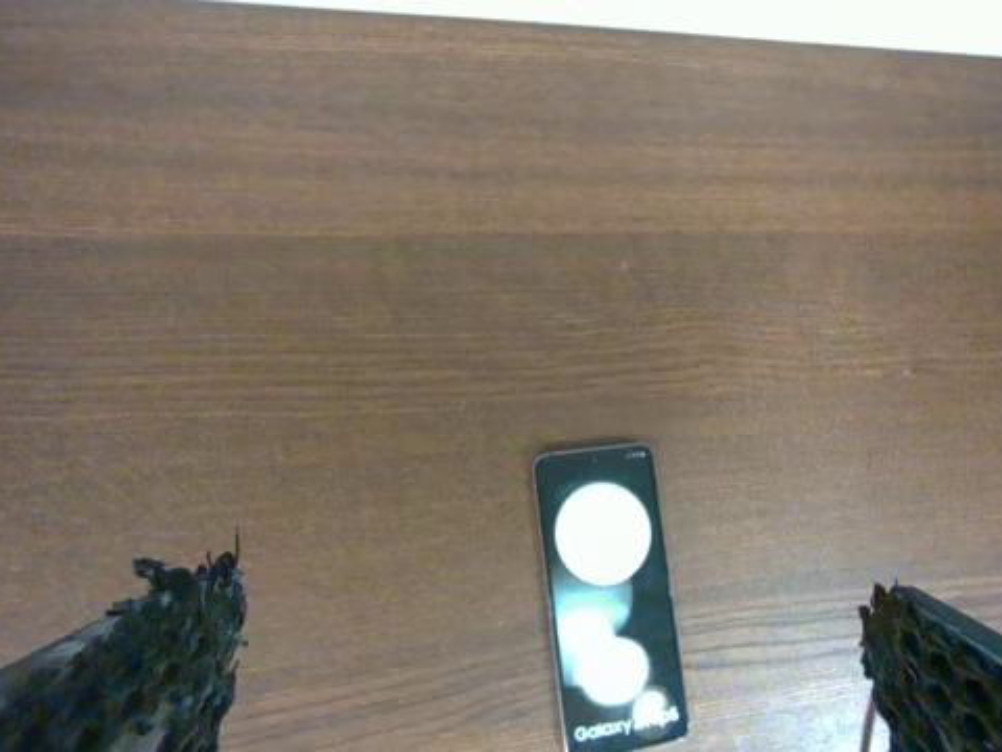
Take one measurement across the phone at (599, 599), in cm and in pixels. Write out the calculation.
Actual span ~ 7.0 cm
Edges: (549, 606), (669, 591)
Span in the image = sqrt((669 - 549)**2 + (606 - 591)**2) = 121 px
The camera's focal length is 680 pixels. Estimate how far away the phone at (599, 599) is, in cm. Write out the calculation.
Depth = focal length * actual span / span in the image = 680 * 7.0 / 121 = 39.3 cm
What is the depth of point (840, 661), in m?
0.408
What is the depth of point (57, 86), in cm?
37.1
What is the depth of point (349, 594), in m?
0.354
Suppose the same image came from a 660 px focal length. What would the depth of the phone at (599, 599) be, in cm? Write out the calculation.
Depth = focal length * actual span / span in the image = 660 * 7.0 / 121 = 38.2 cm
